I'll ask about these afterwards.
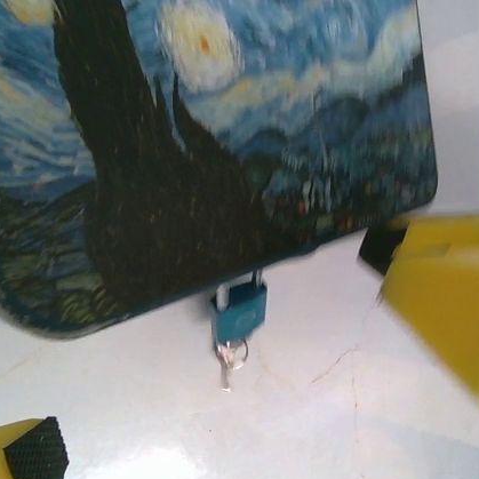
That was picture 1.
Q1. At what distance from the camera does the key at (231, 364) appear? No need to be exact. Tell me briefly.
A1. Somewhere near 0.21 meters.

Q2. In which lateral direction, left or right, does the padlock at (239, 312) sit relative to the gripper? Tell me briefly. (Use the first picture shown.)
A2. Left for the padlock at (239, 312).

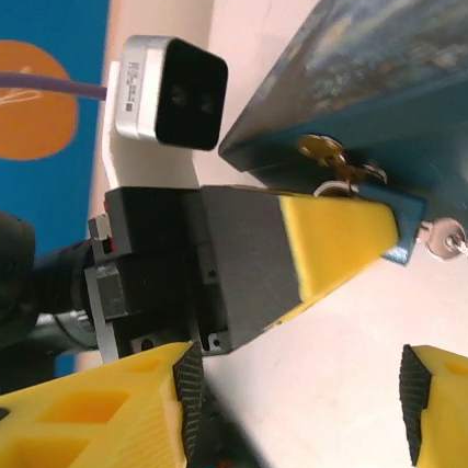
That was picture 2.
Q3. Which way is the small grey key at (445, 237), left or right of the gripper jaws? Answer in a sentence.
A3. It's right for the small grey key at (445, 237).

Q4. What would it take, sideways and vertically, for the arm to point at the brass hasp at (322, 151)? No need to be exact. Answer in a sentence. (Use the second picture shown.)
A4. Shift it 0.01 meters to the right and 0.02 meters up.

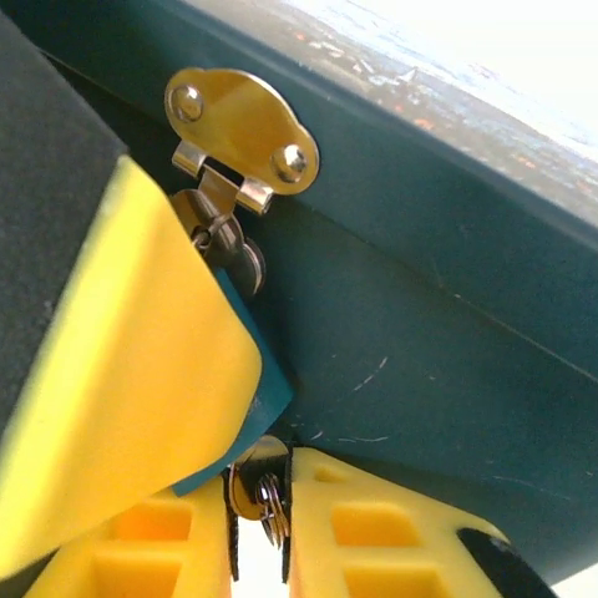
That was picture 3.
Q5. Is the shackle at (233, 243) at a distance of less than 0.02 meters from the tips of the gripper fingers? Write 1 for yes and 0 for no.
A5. 0

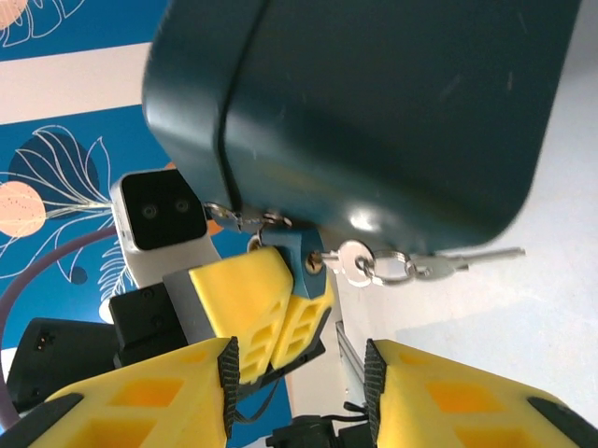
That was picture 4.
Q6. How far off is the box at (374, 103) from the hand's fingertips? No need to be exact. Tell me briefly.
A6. 0.06 meters away.

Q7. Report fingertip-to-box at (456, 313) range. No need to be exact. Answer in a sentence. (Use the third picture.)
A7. That's about 0.05 meters.

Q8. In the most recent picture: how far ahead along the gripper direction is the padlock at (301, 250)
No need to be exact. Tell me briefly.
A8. About 0.04 meters, forward only.

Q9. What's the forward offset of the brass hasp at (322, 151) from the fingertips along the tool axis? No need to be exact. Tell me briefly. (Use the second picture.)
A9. Approximately 0.08 meters.

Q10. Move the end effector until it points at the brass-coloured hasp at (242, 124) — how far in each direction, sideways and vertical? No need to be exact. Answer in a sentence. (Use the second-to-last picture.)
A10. That's 0.00 meters to the left and 0.06 meters up.

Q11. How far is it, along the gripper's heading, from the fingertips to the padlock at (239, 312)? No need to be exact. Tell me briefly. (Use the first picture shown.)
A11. Looks like 0.09 meters.

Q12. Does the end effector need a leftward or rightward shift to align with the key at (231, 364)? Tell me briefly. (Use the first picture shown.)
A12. Easy: left.

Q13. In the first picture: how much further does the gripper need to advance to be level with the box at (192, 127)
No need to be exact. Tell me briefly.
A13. The box at (192, 127): 0.05 meters.

